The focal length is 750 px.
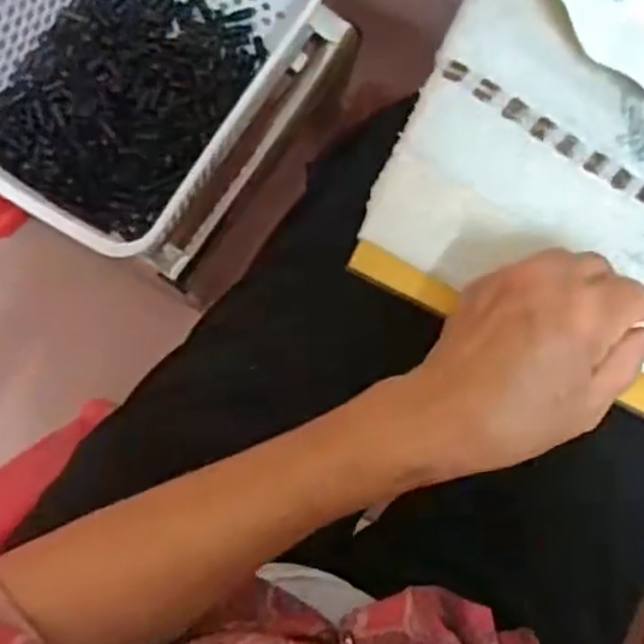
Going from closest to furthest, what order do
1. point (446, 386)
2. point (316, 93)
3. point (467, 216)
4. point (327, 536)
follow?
point (446, 386) < point (467, 216) < point (327, 536) < point (316, 93)

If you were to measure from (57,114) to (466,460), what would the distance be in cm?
49.0

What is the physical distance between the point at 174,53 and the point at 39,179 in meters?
0.158

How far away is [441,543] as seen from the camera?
50.7cm

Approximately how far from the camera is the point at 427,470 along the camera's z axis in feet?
0.987

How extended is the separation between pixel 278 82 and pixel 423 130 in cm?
36.3

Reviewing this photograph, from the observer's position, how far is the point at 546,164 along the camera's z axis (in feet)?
1.285

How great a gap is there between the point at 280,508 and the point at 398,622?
0.117m

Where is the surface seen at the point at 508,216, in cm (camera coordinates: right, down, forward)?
(9.8, -5.4, 38.8)

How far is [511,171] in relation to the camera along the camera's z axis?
1.276 feet

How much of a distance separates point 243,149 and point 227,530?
449mm

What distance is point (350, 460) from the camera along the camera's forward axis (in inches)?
12.18

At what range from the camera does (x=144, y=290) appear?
2.904 ft

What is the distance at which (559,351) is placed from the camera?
11.58 inches

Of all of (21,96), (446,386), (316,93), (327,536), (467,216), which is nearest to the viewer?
(446,386)

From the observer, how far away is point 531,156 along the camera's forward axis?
0.391m

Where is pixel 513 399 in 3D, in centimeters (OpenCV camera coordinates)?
(7.7, 3.1, 29.7)

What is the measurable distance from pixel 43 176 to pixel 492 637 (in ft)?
1.633

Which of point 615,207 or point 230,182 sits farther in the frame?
point 230,182

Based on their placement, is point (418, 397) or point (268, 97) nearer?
point (418, 397)

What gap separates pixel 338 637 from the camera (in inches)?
14.16

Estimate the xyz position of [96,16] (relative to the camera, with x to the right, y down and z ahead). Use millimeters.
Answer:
(-188, -257, 654)
